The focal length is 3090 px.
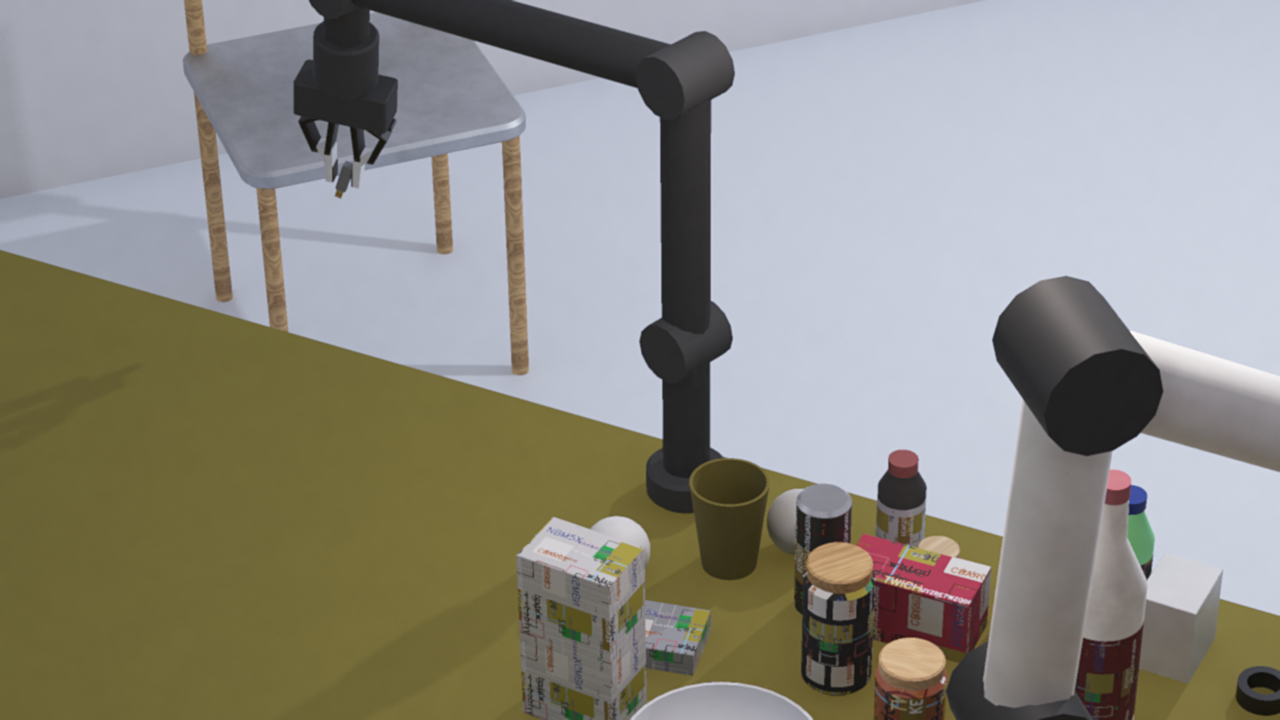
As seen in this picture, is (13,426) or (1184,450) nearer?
(13,426)

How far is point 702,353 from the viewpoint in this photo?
3.051 metres

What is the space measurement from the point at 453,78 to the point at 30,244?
0.915m

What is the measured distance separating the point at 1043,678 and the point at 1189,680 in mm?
432

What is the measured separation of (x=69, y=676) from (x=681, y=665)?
58.5cm

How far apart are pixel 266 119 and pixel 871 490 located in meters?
1.061

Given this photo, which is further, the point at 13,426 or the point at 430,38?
the point at 430,38

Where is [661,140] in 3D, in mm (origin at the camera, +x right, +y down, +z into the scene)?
(20, -208, 2937)

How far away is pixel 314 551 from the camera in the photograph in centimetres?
310.9

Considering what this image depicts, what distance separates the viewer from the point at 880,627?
9.751 feet

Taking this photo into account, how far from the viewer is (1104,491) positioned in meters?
2.464

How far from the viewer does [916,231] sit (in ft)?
17.084

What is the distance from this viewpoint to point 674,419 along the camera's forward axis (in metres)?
3.106

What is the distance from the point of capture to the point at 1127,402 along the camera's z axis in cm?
237.8

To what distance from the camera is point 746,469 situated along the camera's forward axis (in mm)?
3058

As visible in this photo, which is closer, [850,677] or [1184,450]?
[850,677]

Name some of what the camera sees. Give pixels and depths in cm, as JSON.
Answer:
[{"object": "plug", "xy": [343, 179], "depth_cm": 338.6}]

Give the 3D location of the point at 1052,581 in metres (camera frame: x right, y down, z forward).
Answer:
(0.331, 0.178, 2.485)
